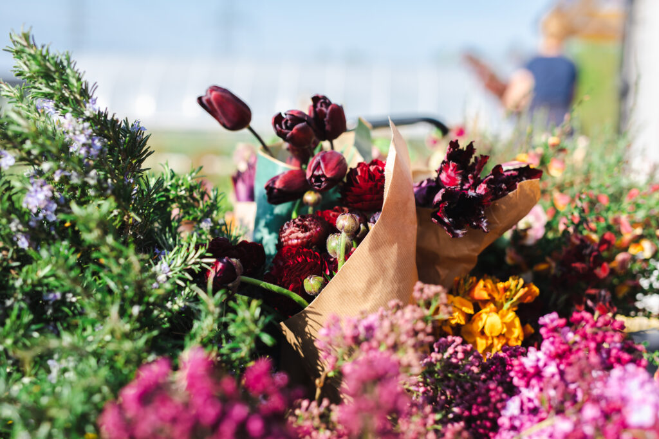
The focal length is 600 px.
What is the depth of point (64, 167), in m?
0.693
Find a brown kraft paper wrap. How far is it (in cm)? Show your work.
Position in the image: (365, 265)
Endpoints: (304, 369), (409, 159)
Span in the image = sqrt((409 - 304)**2 + (369 - 159)**2) = 235 px
Actual span ~ 29.7 cm
Distance = focal length * actual span / span in the image = 600 * 29.7 / 235 = 75.8 cm
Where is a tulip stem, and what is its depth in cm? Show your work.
Position in the image: (276, 290)
Endpoints: (241, 276), (308, 303)
Span in the image = sqrt((308 - 241)**2 + (303 - 276)**2) = 72 px
Actual span ~ 9.1 cm
Distance = focal length * actual span / span in the image = 600 * 9.1 / 72 = 75.8 cm
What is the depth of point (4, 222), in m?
0.655
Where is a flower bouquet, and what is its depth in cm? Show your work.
Position in the image: (327, 213)
Endpoints: (296, 110), (353, 315)
Span in the image = sqrt((353 - 296)**2 + (315 - 110)**2) = 213 px
Actual span ~ 28.9 cm
Distance = focal length * actual span / span in the image = 600 * 28.9 / 213 = 81.4 cm
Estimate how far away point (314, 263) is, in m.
0.794
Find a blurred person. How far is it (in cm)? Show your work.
Position in the image: (538, 76)
Endpoints: (515, 112), (569, 17)
Span in the image = sqrt((569 - 515)**2 + (112 - 17)**2) = 109 px
Actual span ~ 59.9 cm
Distance = focal length * actual span / span in the image = 600 * 59.9 / 109 = 329.7 cm
